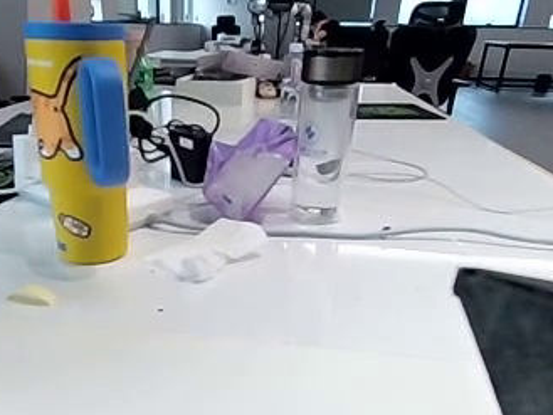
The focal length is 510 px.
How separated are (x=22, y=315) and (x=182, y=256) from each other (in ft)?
0.537

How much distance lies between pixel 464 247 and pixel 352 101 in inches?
7.66

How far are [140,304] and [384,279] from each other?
0.221 m

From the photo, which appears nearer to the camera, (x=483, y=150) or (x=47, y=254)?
(x=47, y=254)

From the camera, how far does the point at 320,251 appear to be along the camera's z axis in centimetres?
52.8

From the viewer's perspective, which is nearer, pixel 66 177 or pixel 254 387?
pixel 254 387

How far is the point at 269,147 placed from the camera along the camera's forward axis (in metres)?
0.572

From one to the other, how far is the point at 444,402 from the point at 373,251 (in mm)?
233

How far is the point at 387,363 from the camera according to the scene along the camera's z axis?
1.147 feet

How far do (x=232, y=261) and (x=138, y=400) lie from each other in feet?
0.719

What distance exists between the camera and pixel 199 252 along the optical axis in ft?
1.619

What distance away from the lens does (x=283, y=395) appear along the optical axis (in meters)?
0.305

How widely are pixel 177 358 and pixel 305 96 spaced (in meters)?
0.353

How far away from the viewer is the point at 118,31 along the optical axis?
43.3 centimetres

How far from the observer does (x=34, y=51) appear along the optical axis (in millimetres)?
411

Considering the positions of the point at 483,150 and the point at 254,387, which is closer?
the point at 254,387

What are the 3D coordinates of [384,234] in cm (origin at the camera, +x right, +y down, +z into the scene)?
(11.4, 3.1, 57.7)

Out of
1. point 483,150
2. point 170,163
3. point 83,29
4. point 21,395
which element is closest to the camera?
point 21,395

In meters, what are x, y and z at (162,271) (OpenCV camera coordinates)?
(-0.106, 0.059, 0.462)

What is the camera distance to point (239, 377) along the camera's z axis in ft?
1.046

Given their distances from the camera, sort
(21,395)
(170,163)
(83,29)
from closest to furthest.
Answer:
1. (21,395)
2. (83,29)
3. (170,163)

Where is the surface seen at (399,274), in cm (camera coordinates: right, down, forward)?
(11.1, 6.3, 48.7)

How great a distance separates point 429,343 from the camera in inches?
14.90
